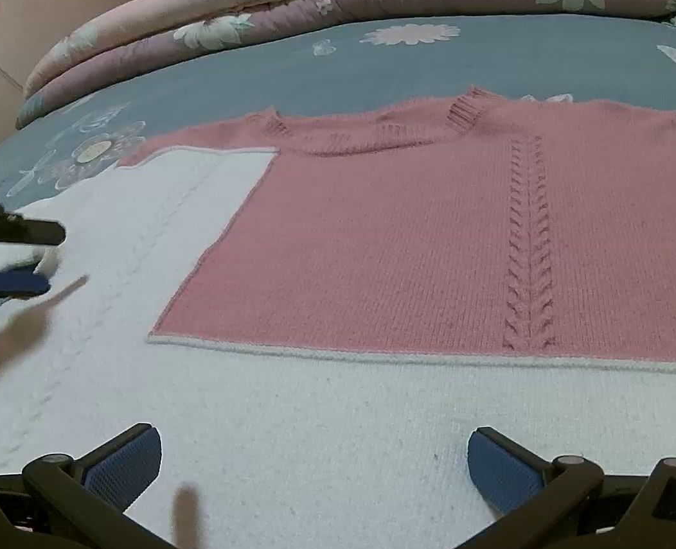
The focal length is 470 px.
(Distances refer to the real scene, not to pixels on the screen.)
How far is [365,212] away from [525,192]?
9.3cm

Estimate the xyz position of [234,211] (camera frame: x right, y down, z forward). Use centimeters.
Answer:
(-6.7, -4.2, 30.7)

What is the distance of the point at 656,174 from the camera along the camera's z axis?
9.21 inches

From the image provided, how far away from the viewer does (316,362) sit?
0.190 metres

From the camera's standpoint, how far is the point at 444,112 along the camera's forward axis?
0.363 m

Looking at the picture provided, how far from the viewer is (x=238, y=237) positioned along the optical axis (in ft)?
0.922

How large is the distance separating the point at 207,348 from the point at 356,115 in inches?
10.74

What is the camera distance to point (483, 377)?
0.166 m

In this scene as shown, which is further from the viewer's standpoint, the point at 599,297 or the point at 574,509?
the point at 599,297

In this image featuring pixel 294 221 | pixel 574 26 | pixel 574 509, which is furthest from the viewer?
pixel 574 26

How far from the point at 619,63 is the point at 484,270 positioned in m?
0.414

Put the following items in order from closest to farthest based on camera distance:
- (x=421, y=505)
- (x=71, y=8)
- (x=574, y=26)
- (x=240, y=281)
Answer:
(x=421, y=505)
(x=240, y=281)
(x=574, y=26)
(x=71, y=8)

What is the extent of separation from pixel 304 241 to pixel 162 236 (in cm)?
10.8

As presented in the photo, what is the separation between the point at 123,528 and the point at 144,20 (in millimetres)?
1172

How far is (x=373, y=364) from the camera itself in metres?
0.183

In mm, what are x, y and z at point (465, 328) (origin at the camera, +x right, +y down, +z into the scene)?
(51, 21, 187)

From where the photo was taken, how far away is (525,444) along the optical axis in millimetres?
141

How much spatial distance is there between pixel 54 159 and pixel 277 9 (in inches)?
21.23

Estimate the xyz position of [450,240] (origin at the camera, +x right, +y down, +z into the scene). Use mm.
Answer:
(56, -17, 234)

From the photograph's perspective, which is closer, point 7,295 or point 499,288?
point 499,288

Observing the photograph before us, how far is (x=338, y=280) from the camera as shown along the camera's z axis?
0.748 feet

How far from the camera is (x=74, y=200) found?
1.297ft

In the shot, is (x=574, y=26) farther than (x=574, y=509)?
Yes
